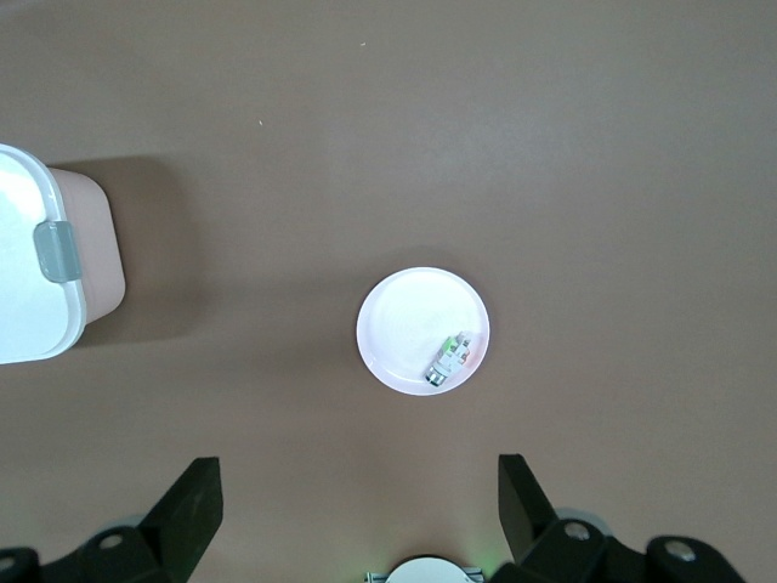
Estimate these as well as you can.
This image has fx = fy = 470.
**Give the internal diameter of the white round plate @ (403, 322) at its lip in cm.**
about 16.9 centimeters

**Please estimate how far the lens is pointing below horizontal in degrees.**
about 79 deg

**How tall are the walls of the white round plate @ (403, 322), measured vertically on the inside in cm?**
about 1.2 centimeters

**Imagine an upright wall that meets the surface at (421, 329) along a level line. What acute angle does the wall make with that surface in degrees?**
about 90 deg

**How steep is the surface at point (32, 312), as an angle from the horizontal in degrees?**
about 1 deg

